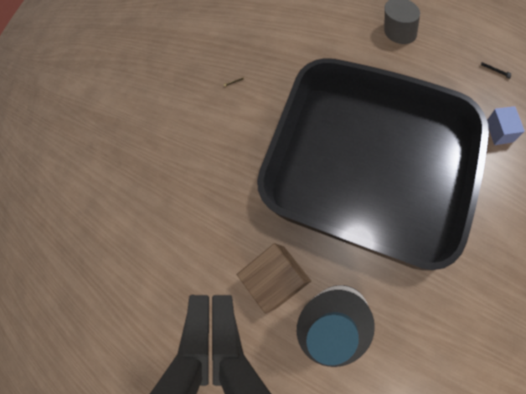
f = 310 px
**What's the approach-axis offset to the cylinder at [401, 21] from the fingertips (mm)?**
186mm

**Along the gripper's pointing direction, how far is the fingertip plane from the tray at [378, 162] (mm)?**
169mm

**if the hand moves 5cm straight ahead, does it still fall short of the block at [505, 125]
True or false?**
true

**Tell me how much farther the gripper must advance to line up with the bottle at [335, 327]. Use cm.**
3.8cm

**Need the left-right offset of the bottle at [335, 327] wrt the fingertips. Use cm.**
right by 6.9cm

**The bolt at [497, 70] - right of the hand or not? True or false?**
true

